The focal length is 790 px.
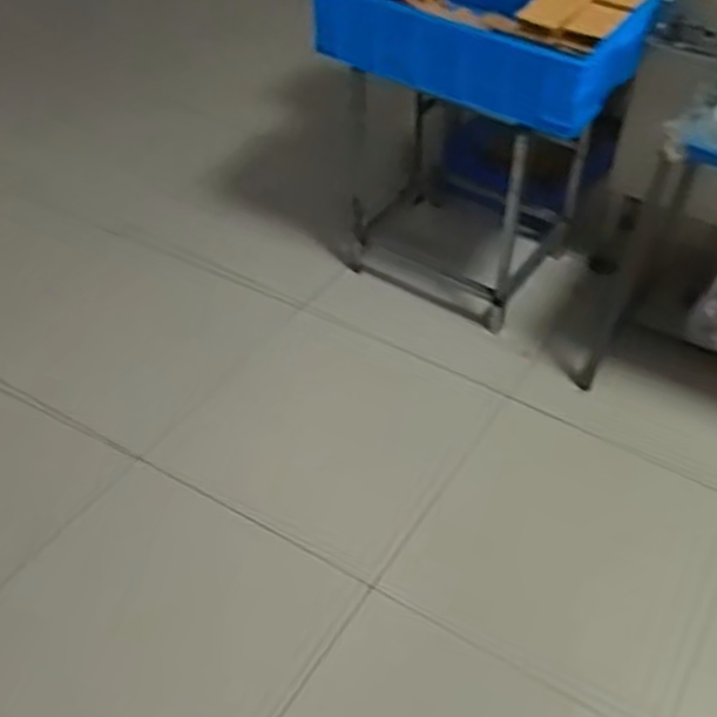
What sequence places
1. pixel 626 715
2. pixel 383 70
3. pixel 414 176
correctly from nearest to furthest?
1. pixel 626 715
2. pixel 383 70
3. pixel 414 176

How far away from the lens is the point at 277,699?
1411 millimetres

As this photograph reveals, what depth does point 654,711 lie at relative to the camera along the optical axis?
1.310 meters

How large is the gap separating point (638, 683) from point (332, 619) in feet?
1.910

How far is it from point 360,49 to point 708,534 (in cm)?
123.5

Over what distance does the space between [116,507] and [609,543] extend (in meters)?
1.044

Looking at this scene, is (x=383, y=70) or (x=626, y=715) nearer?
(x=626, y=715)

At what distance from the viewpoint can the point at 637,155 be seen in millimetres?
1867

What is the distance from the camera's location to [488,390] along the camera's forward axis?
1922 millimetres

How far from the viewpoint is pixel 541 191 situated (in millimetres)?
2062

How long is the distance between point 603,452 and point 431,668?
641 millimetres

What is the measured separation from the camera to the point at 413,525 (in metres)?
1.643

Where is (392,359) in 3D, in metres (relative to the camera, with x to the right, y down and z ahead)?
(0.104, 0.010, 2.105)

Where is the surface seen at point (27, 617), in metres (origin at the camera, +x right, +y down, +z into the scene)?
(-0.633, 0.514, 1.613)

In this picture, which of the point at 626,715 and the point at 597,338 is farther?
the point at 597,338

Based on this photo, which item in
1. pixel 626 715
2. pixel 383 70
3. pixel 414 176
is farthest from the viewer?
pixel 414 176

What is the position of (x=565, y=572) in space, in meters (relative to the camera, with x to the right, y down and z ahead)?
(0.426, 0.438, 1.550)

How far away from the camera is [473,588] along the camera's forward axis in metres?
1.543

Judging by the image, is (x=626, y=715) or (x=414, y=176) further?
(x=414, y=176)

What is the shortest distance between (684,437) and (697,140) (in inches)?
33.23

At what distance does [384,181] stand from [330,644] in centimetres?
131.4

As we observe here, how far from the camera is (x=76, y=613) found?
63.68 inches

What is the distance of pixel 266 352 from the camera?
2.264m
